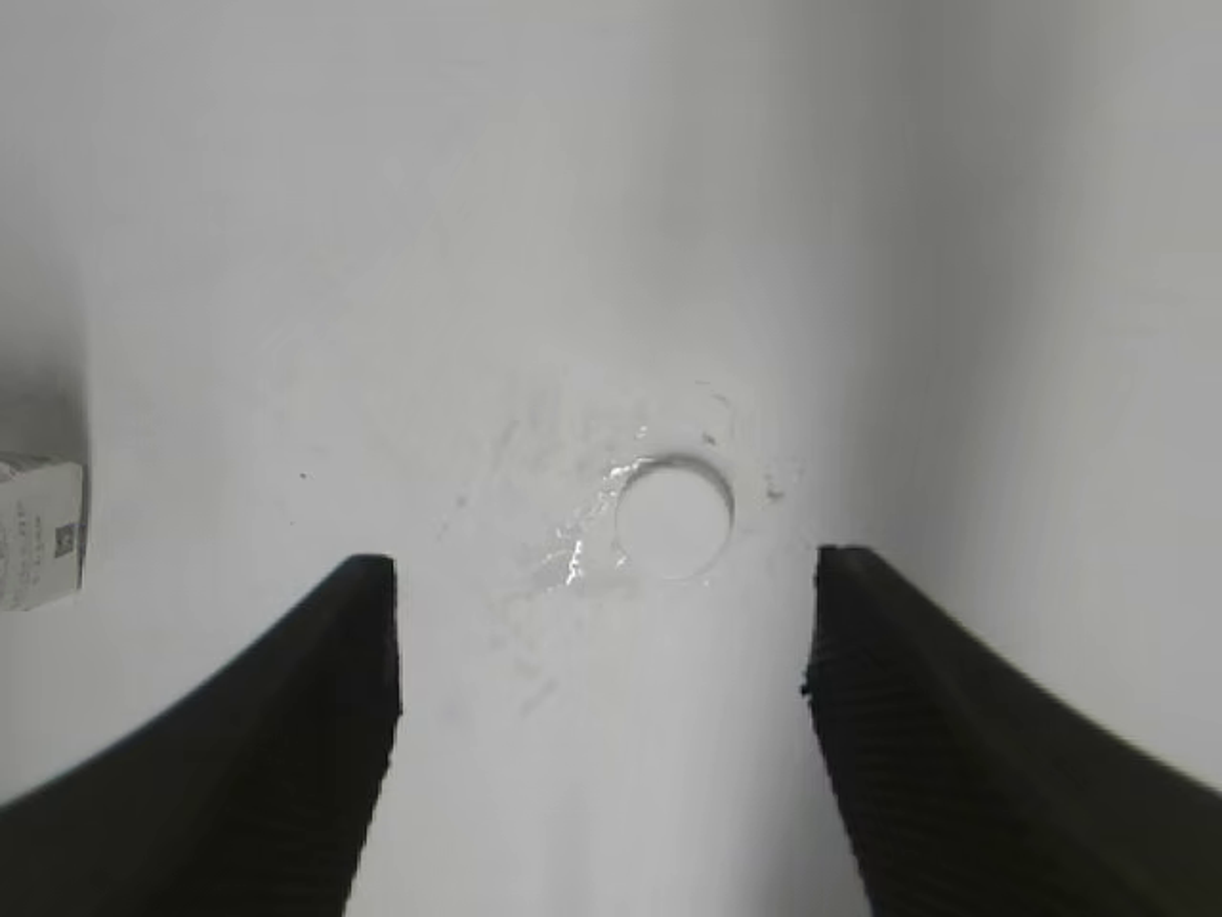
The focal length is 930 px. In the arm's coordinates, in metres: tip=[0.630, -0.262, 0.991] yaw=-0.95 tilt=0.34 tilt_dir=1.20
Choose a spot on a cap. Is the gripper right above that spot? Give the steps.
Cap: pixel (676, 518)
Spot straight below the gripper: (709, 415)
Error right in the picture ≈ -0.011 m
Error up in the picture ≈ -0.035 m
Picture right, in the arm's axes = (cos(yaw), sin(yaw)) = (cos(-0.95), sin(-0.95)) = (0.582, -0.813)
Picture up, in the arm's axes = (-sin(yaw), cos(yaw)) = (0.813, 0.582)
Move = error right * picture right + error up * picture up = -0.011 * (0.582, -0.813) + (-0.035) * (0.813, 0.582) = (-0.035, -0.011) m
Target = tip + move = (0.630, -0.262) + (-0.035, -0.011) = (0.595, -0.273) m
Distance to move = sqrt((-0.035)^2 + (-0.011)^2) = 0.037 m
Lined up (within 0.02 m)? 0.037 >= 0.02, so no
